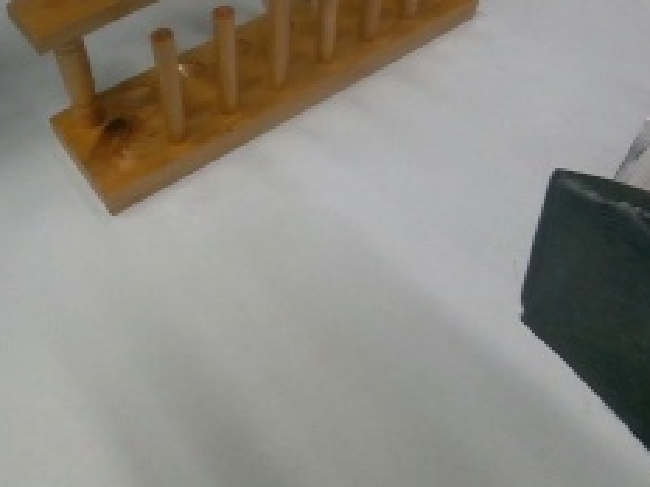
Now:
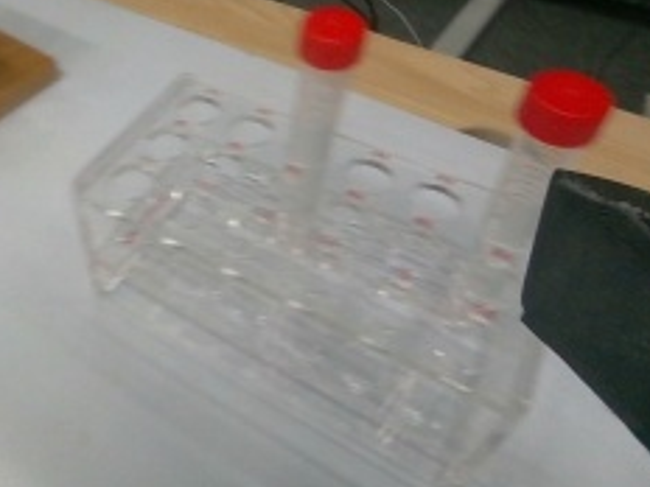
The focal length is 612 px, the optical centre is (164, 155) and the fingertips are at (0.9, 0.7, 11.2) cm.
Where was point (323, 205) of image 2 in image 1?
out of view
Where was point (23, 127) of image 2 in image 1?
[441, 61]
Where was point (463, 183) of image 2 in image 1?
out of view
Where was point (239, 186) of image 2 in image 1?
out of view
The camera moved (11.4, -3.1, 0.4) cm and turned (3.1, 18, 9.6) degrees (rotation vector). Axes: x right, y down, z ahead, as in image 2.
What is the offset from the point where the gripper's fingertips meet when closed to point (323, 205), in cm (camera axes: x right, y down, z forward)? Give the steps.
Match in image 1: out of view, so can't triangulate
Estimated depth ≈ 21.3 cm
Right of the camera = (x − centre x) × depth / focal length = (323 − 164) × 21.3 / 612 = 5.5 cm
Down from the camera = (y − centre y) × depth / focal length = (205 − 155) × 21.3 / 612 = 1.7 cm
From the fingertips = (right, down, depth) − fingertips = (5.5, 1.7, 21.3) − (0.9, 0.7, 11.2) = (4.6, 1.0, 10.1) cm
Would the fingertips close on that exact spot? no
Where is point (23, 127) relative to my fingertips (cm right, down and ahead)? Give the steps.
Match in image 1: (441, 61)
Lens distortion: small
With the camera's turn undone = (441, 61) rotated by (-3.1, -18, -9.6) degrees = (217, 75)
Disparity in x = 217 − 23 = 194 px
Pixels from centre = 217 − 164 = 53 px
Depth = (focal length × move right − pixels from centre × move ahead) / disparity = (612 × 11.4 − 53 × 0.4) / 194 = (6976.8 − 21.2) / 194 = 6955.6 / 194 = 35.9 cm
Right of the camera = (x − centre x) × depth / focal length = (23 − 164) × 35.9 / 612 = -8.3 cm
Down from the camera = (y − centre y) × depth / focal length = (127 − 155) × 35.9 / 612 = -1.6 cm
From the fingertips = (right, down, depth) − fingertips = (-8.3, -1.6, 35.9) − (0.9, 0.7, 11.2) = (-9.2, -2.3, 24.7) cm
Would the fingertips close on that exact spot? no
